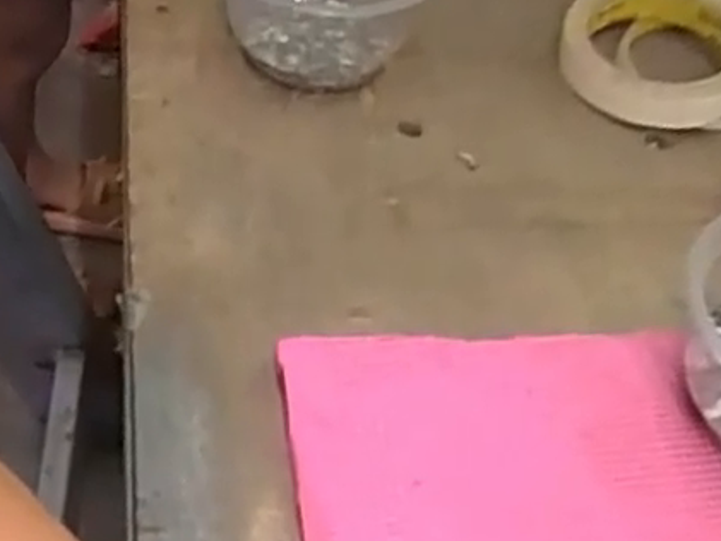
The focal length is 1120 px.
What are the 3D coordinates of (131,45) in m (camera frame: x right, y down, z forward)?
(-0.114, -0.112, 0.549)

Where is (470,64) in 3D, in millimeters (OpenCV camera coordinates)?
(57, -108, 589)

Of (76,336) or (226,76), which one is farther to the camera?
(76,336)

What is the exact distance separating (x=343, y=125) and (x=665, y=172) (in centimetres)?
15.9

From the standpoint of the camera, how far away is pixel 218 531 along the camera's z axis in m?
0.41

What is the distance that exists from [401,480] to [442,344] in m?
0.07

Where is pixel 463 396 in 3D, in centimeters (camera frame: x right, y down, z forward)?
(4.0, 4.9, 44.6)

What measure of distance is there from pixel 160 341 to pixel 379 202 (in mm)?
126

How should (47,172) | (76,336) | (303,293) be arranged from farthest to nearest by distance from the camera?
(47,172) > (76,336) > (303,293)

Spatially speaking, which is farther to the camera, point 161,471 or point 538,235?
point 538,235

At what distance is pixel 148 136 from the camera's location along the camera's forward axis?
0.52 metres

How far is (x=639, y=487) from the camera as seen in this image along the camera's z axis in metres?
0.43

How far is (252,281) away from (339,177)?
0.08 m

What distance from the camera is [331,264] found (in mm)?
497

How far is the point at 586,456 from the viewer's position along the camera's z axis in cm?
43.6

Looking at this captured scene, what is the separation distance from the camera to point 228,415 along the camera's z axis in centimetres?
43.5

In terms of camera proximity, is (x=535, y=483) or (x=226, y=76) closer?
(x=535, y=483)

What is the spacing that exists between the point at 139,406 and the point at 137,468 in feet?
0.09

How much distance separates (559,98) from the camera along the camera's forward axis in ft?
1.91

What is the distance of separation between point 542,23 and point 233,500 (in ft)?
1.08

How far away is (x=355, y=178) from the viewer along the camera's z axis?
526 millimetres

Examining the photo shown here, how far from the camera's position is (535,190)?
53.8 centimetres

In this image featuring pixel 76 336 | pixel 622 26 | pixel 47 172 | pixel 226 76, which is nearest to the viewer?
pixel 226 76
